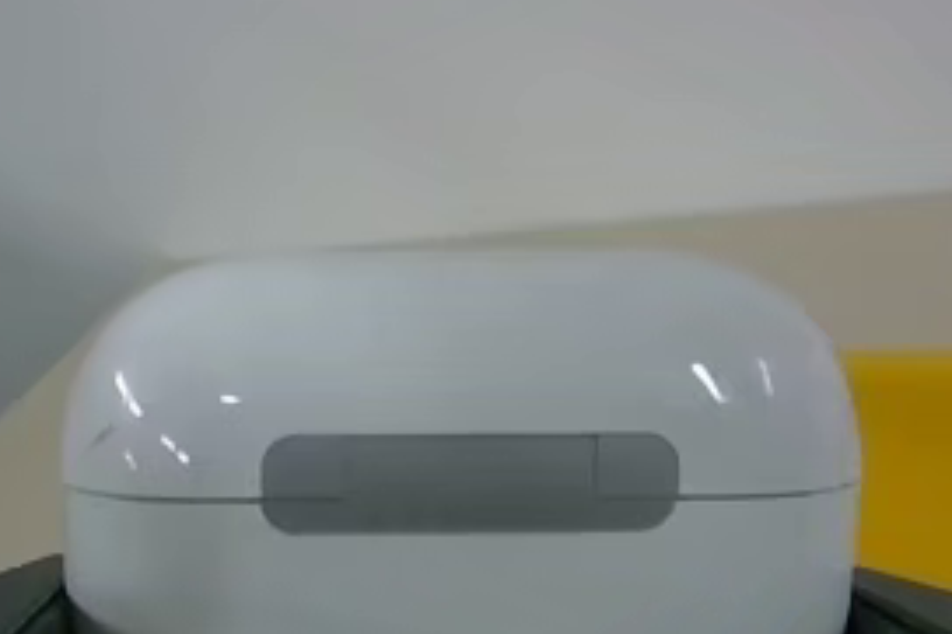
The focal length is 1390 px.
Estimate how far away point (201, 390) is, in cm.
8.7
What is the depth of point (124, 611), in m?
0.089
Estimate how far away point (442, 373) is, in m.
0.086
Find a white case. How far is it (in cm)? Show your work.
Location: (467, 548)
Endpoints: (68, 581), (852, 581)
Apparent size = 852 − 68 = 784 px
True size ≈ 5.0 cm
Distance from the camera = focal length × true size ÷ apparent size = 1390 × 5.0 ÷ 784 = 8.9 cm
